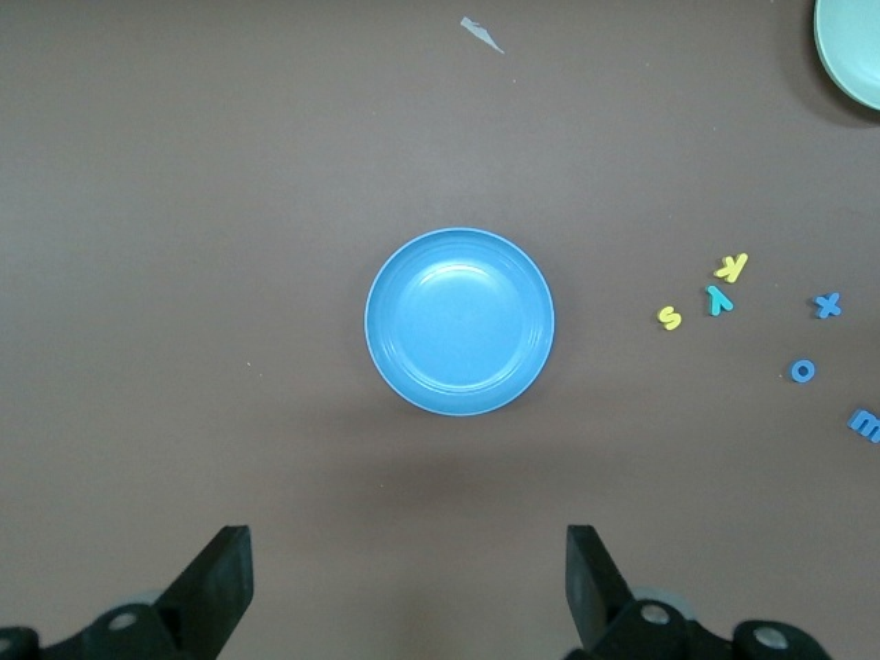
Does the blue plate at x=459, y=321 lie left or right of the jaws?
right

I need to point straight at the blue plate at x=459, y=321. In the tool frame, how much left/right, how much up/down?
right by 0.03 meters, up by 0.04 meters

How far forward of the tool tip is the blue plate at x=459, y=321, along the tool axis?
approx. 0.41 meters

